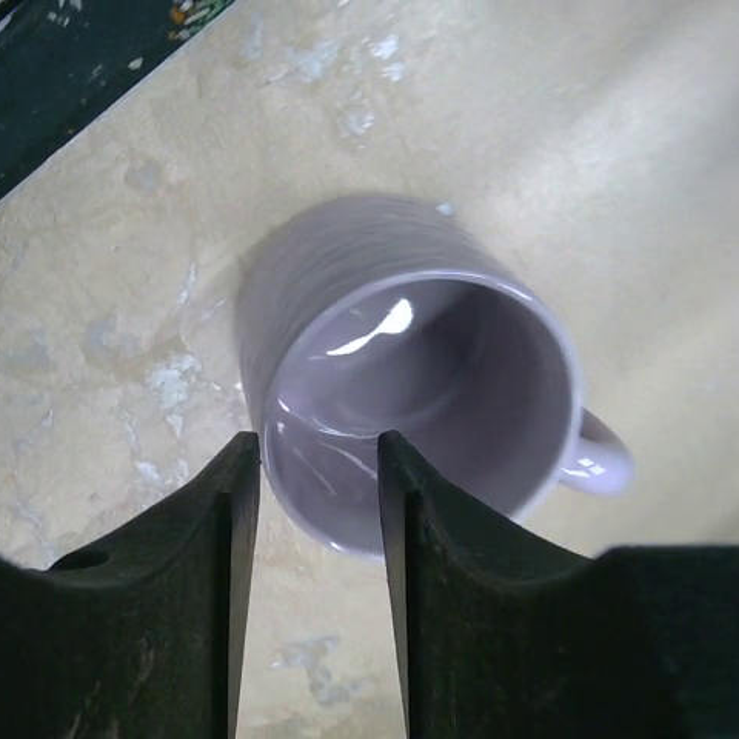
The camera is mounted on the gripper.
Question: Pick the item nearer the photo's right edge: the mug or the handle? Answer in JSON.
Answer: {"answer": "the handle"}

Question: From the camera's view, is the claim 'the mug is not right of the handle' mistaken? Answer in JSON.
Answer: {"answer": "no"}

